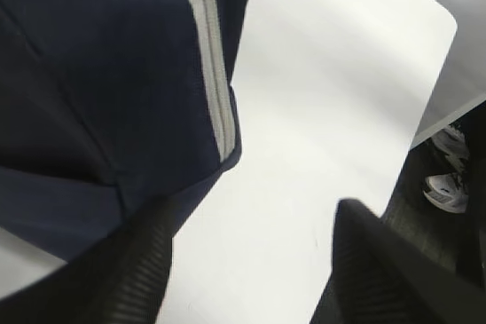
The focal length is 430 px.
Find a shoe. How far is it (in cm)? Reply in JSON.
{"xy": [445, 192], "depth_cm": 104.5}
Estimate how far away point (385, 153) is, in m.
0.41
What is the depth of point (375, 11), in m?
0.51
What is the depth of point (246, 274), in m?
0.32
